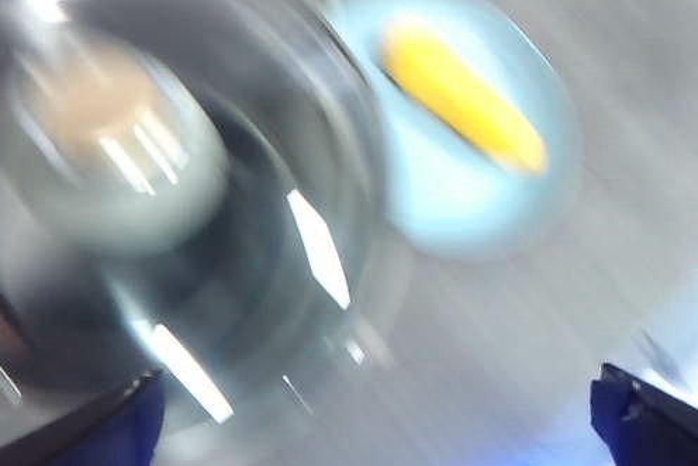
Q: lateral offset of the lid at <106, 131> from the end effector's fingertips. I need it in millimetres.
91 to the left
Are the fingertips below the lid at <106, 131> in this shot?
yes
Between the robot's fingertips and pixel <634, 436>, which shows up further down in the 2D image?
pixel <634, 436>
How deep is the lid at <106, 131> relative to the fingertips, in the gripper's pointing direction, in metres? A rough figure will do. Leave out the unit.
0.10
